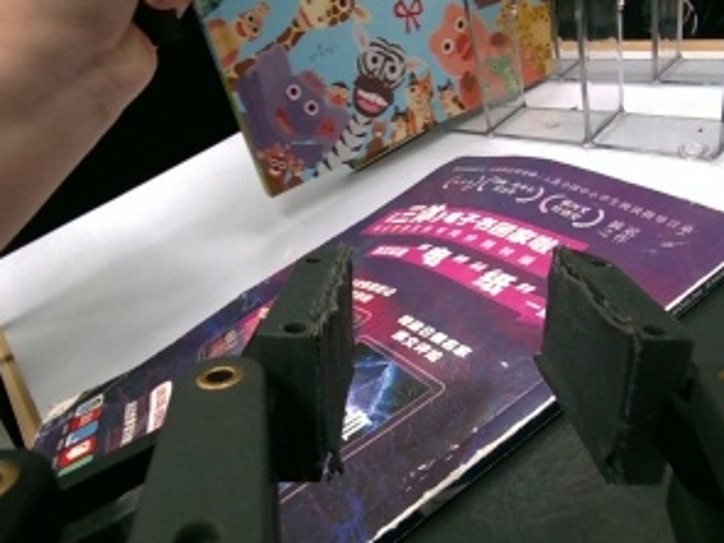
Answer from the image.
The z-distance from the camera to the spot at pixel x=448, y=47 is 0.394 metres.
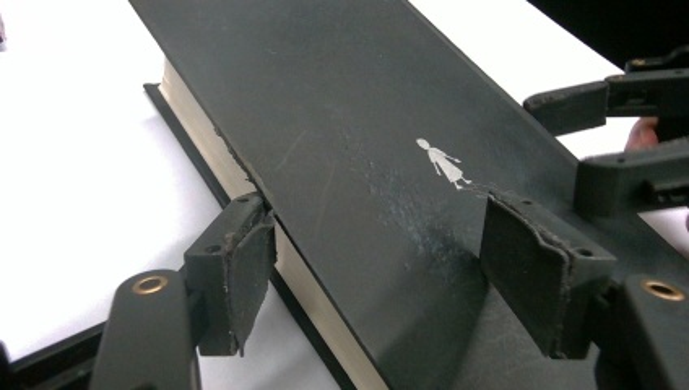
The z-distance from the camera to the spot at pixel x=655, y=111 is 0.167 metres.
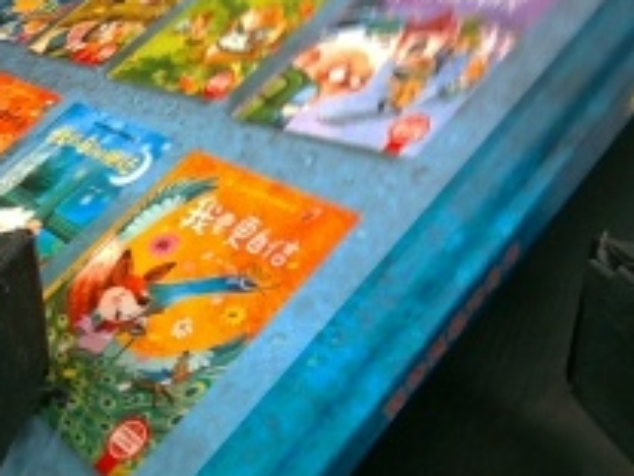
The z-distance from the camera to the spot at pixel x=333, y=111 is 0.126 metres.
